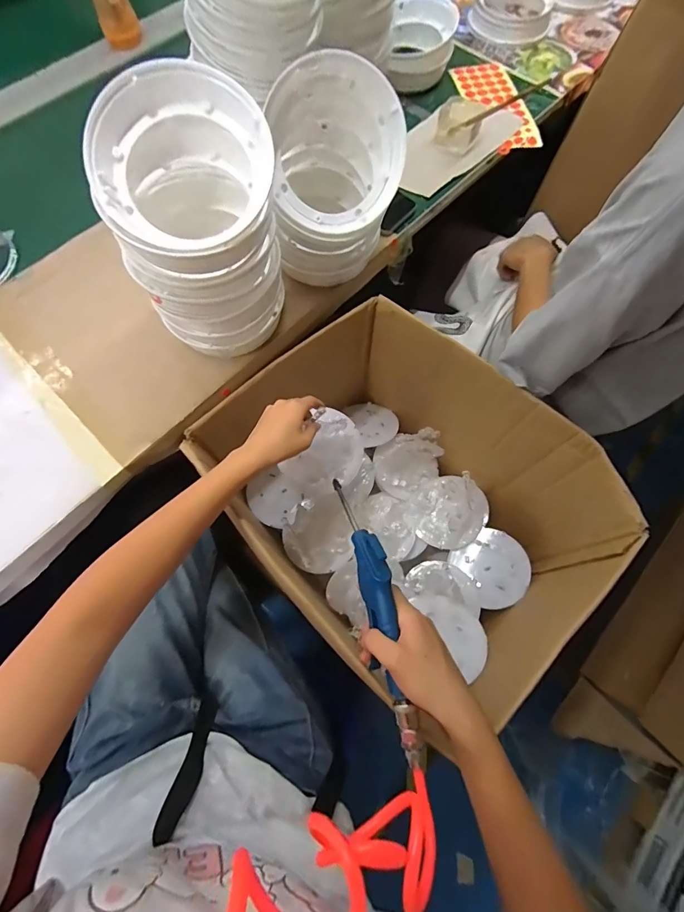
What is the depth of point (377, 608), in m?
0.367
